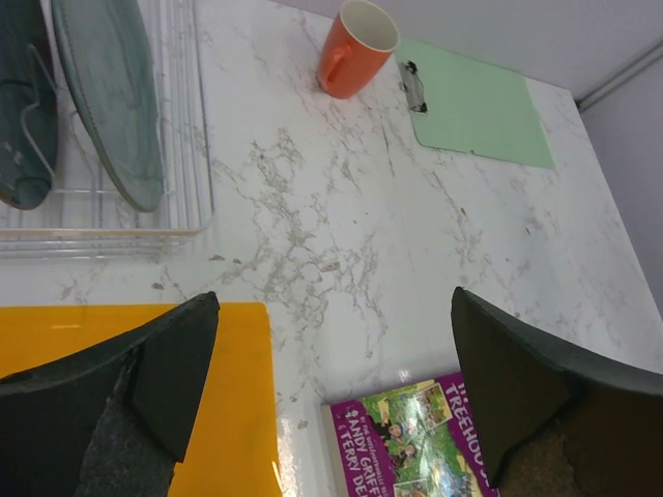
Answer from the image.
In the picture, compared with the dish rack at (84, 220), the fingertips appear lower.
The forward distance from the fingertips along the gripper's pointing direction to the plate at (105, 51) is 0.23 m.
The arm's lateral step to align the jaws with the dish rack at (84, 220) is 0.23 m to the left.
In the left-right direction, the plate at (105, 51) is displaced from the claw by 0.17 m to the left.
